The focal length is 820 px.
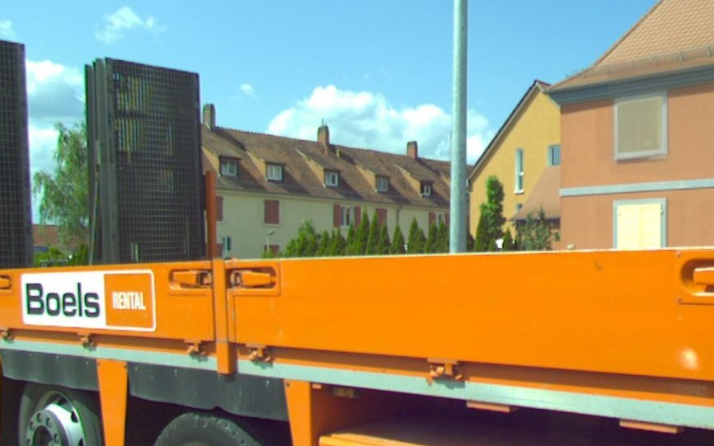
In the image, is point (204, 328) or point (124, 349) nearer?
point (204, 328)

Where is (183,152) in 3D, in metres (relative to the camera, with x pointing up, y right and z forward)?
(0.59, -1.50, 7.36)

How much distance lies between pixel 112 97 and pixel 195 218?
120 centimetres

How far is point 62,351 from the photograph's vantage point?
4.12 metres

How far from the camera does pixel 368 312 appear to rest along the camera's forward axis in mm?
2546

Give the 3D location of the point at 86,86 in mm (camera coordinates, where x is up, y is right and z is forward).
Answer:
(1085, -2226, 7088)

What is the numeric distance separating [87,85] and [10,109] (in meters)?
0.83

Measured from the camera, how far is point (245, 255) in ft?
9.77

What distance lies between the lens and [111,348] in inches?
150

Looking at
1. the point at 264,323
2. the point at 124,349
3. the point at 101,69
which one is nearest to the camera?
the point at 264,323

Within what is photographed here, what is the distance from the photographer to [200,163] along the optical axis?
24.8 ft

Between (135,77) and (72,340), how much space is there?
12.1ft

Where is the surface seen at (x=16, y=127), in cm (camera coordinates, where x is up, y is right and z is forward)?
(68, -254, 641)

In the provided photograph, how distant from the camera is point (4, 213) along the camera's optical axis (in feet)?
20.8

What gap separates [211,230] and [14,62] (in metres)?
2.02

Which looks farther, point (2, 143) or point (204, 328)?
point (2, 143)

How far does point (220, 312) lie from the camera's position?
3.09 metres

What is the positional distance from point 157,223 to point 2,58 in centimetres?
168

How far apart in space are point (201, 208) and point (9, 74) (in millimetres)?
1870

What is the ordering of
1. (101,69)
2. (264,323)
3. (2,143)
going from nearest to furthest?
(264,323) < (2,143) < (101,69)

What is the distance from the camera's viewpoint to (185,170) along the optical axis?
7380mm

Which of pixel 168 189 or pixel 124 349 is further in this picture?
pixel 168 189

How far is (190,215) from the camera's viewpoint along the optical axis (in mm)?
7375
